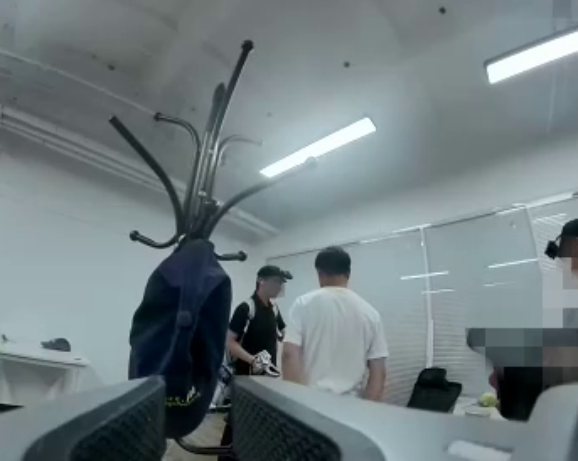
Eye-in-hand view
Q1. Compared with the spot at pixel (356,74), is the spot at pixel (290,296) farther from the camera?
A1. yes

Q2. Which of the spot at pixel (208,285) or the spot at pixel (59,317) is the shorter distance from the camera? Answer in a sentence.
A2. That would be the spot at pixel (208,285).

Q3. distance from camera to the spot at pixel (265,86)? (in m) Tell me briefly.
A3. Close to 2.80 m.

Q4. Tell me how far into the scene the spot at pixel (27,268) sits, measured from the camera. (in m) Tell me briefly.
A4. Around 1.56 m.

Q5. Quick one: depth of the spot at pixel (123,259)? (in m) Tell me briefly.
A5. Roughly 2.44 m from the viewpoint.

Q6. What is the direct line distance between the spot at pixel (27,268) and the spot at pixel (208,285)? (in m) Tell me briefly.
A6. Looks like 2.70 m.

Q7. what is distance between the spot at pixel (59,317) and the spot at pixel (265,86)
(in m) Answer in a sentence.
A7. That's roughly 3.39 m.

